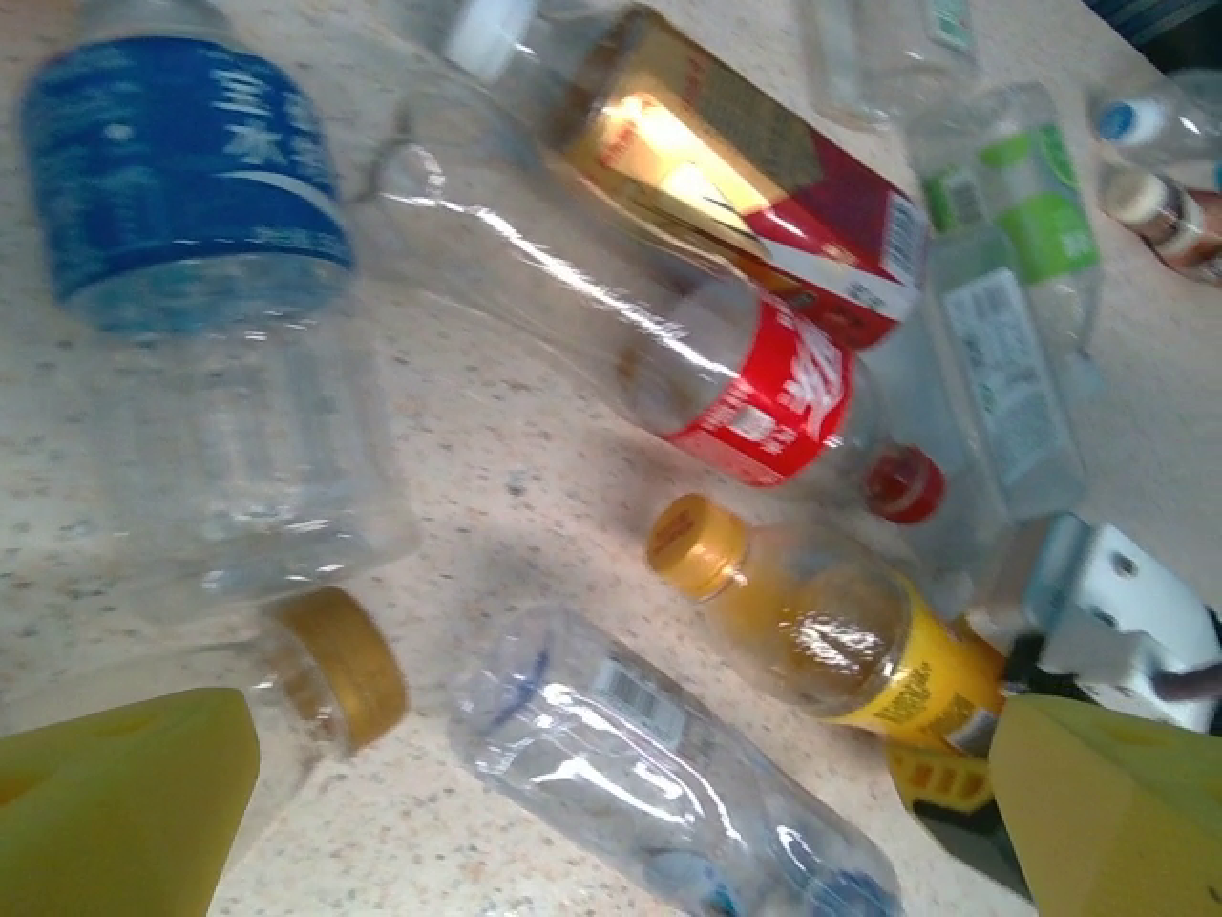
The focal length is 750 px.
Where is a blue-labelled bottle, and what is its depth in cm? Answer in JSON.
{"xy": [197, 247], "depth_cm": 14.8}
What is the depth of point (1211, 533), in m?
0.536
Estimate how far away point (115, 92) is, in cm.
14.6
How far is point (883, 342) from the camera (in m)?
0.279
